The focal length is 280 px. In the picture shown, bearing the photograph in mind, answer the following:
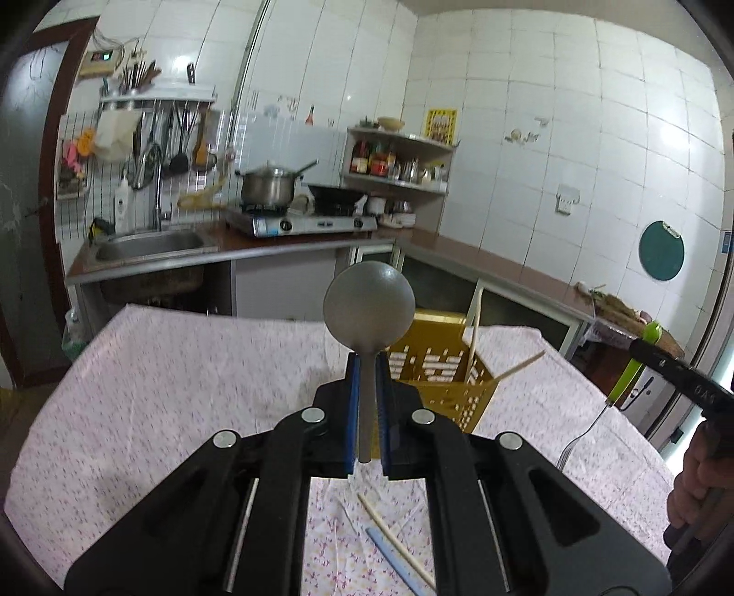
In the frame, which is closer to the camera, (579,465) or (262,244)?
(579,465)

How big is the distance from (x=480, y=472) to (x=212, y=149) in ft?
4.884

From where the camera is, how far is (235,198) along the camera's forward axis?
134.0 cm

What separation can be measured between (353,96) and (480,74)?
924 millimetres

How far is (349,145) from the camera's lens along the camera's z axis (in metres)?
1.739

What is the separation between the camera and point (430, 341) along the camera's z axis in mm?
327

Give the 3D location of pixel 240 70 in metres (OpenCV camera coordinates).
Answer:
(-0.650, -1.142, 1.010)

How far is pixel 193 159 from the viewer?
1.040m

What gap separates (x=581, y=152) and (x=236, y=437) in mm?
1915

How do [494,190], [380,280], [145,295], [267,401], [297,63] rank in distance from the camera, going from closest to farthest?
[380,280] < [267,401] < [145,295] < [297,63] < [494,190]

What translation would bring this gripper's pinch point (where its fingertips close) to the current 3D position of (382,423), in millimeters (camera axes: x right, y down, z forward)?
(5, 4, -53)

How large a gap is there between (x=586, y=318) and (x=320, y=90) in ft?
6.114

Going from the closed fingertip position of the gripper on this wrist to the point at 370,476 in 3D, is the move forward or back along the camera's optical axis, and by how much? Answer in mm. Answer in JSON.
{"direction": "forward", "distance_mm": 139}

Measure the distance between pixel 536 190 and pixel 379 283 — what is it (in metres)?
1.779

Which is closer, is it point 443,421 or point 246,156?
point 443,421

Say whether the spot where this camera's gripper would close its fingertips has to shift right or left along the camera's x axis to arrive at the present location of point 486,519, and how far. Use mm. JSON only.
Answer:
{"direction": "right", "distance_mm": 26}

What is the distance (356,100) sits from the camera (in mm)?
1614

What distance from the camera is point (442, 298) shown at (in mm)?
1452

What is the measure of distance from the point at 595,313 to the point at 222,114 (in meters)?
1.997

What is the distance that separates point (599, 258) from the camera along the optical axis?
4.035 ft

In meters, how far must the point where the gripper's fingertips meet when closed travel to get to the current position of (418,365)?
0.222

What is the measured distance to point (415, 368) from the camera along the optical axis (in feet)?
1.107

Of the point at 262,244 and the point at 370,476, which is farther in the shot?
the point at 262,244

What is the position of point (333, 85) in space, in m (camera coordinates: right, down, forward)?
(-0.212, -1.316, 1.442)

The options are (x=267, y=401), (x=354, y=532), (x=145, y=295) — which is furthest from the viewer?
(x=145, y=295)

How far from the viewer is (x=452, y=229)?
6.195 ft

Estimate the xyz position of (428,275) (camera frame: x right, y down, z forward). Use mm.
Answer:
(328, -92, 1477)
